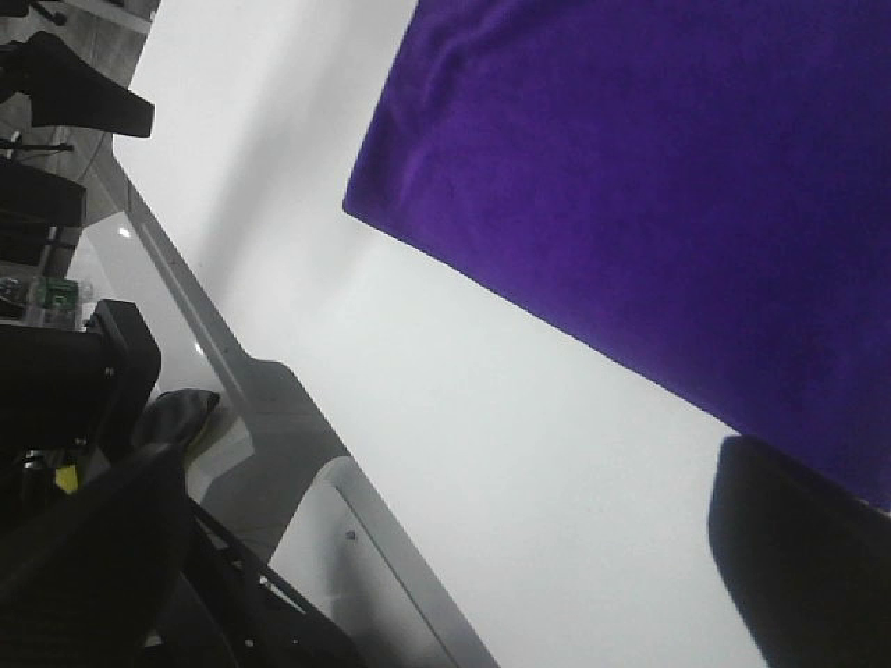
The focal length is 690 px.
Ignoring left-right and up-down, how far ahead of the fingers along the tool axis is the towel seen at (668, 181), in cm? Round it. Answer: 16
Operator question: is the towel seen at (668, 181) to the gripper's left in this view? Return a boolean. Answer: false
